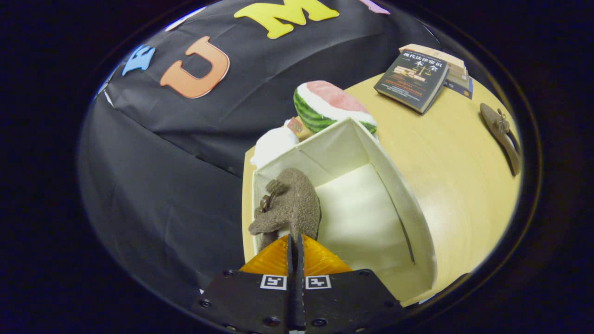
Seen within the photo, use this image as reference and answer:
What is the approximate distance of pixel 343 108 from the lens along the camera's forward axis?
285 mm

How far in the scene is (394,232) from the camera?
0.201 meters

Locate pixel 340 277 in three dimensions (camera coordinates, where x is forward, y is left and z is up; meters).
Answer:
(0.059, -0.022, -0.069)

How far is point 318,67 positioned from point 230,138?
563mm

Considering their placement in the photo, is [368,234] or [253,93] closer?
[368,234]

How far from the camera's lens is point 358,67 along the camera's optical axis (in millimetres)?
468

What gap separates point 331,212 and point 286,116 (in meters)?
0.538

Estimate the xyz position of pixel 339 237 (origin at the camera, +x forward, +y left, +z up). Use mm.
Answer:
(258, -75, -153)

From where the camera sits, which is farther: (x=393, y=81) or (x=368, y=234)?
(x=393, y=81)

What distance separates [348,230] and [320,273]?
207mm

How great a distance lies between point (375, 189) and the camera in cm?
26.1

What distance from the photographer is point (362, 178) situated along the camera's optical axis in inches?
11.25

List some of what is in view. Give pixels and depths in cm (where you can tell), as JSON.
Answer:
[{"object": "plush watermelon slice", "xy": [329, 104], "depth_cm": 29.2}, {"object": "fuzzy brown suede shoe", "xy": [292, 203]}, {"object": "pale wooden table", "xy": [455, 153]}, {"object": "open white fabric storage box", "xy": [394, 185]}]

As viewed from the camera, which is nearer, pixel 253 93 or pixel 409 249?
pixel 409 249

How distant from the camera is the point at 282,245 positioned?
0.373ft

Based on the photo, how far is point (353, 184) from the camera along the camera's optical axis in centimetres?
29.2

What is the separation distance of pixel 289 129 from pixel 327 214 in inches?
10.46

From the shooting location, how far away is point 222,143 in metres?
0.697
